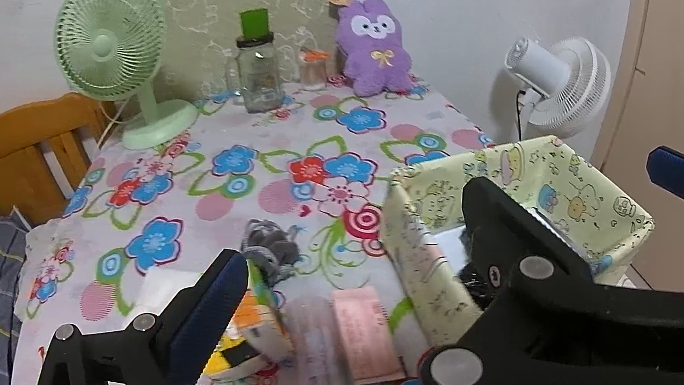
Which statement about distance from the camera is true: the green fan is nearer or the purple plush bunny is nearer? The green fan is nearer
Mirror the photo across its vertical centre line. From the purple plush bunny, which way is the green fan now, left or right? Right
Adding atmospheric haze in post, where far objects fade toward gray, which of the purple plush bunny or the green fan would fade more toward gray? The purple plush bunny
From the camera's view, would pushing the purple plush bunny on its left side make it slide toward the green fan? No
